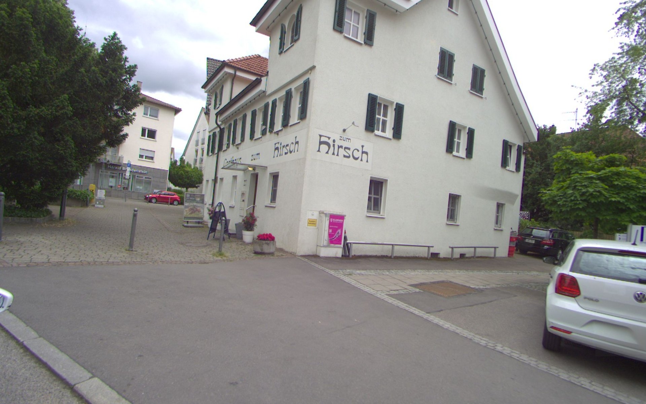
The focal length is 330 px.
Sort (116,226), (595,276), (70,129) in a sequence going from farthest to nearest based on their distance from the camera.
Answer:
1. (116,226)
2. (70,129)
3. (595,276)

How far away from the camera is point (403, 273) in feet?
28.0

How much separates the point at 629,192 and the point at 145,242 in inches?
459

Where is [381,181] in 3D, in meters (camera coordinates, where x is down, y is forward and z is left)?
(-0.92, 11.00, -1.88)

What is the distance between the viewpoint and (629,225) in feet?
24.5

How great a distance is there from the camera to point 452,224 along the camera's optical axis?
12558mm

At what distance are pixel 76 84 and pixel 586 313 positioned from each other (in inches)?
458

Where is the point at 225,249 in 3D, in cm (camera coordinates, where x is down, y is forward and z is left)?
(104, 938, 280)

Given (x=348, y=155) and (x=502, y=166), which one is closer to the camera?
(x=348, y=155)

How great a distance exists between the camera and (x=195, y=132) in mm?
54588

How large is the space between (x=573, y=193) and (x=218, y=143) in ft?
53.9

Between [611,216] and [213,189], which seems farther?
[213,189]

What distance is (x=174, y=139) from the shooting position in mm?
43019

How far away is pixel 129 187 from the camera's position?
39568 millimetres

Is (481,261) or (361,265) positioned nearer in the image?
(361,265)

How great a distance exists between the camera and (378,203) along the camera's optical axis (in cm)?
1098

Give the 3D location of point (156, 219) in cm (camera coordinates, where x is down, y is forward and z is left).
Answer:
(44, 1819, 922)

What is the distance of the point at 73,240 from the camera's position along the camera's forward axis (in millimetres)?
7561

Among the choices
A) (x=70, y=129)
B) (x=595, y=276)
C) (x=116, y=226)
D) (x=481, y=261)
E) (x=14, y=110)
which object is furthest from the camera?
(x=481, y=261)

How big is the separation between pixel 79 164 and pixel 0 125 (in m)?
2.32

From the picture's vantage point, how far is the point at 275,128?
38.3 ft

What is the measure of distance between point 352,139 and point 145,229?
8.17 m

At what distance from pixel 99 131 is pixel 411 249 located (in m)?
10.1
